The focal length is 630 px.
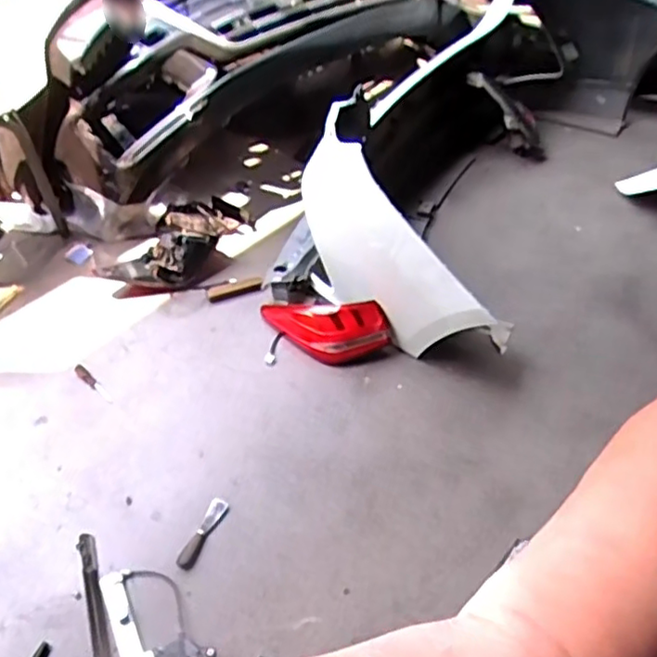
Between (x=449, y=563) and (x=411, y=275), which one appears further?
(x=411, y=275)

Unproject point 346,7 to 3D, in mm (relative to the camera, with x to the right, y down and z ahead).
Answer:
(56, -985, 1945)

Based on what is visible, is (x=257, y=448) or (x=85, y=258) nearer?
(x=257, y=448)

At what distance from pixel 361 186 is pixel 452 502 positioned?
0.777 m

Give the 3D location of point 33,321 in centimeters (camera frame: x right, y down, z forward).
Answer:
(-78.8, -1.9, 169.2)

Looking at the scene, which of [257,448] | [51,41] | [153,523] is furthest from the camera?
[51,41]

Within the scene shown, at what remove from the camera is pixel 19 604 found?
127.9 cm

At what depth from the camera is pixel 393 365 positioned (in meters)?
1.735

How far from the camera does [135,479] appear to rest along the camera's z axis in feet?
4.800

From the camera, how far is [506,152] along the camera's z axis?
2.391 metres

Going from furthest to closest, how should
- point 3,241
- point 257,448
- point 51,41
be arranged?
point 3,241, point 51,41, point 257,448

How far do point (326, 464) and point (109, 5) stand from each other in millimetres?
1413

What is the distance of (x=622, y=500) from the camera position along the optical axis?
26.1 cm

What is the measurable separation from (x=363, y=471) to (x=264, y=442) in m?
0.254

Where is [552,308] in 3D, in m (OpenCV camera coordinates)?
(0.680, -0.061, 1.921)

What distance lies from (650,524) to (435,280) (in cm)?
131.4

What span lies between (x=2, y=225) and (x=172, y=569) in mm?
1247

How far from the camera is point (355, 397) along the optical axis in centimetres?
166.3

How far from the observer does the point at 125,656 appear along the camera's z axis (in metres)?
1.205

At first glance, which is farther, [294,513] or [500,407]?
[500,407]

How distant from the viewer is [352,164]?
1.460 meters

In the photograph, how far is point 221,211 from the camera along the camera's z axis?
6.465 ft

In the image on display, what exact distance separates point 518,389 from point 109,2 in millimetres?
1558
